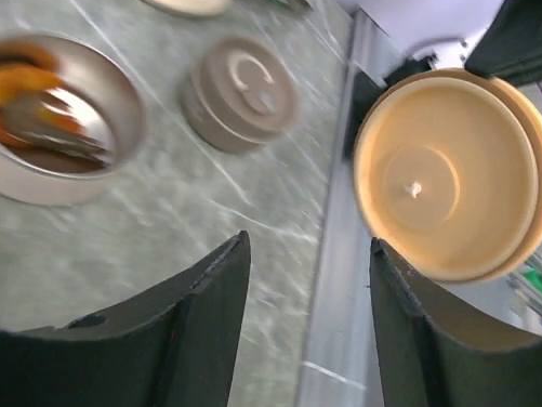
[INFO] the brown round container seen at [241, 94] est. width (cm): 11.0
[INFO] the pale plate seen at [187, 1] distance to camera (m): 0.495
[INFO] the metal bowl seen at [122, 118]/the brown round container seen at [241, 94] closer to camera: metal bowl
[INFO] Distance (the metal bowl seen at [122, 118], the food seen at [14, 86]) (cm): 7.6
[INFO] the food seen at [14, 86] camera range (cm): 30.5
